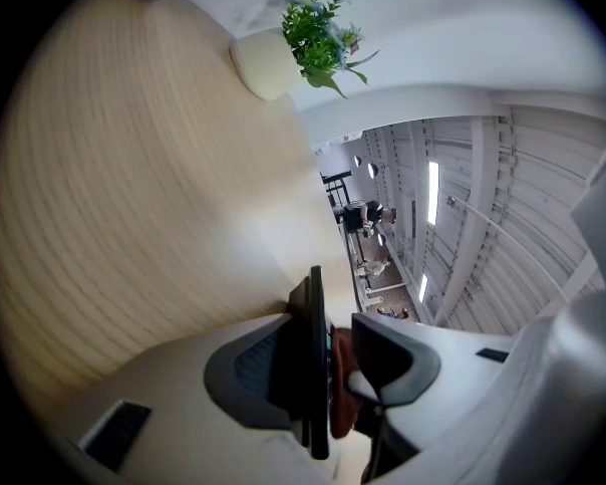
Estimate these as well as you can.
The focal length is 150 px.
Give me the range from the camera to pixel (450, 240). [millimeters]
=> 2321 millimeters
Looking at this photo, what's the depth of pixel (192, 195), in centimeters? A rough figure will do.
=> 8 centimeters
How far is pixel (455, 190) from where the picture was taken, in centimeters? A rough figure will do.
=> 192 centimeters
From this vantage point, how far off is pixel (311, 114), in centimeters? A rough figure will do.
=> 90 centimeters
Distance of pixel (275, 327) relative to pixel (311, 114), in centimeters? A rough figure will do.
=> 129 centimeters
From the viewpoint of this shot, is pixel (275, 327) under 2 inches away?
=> no
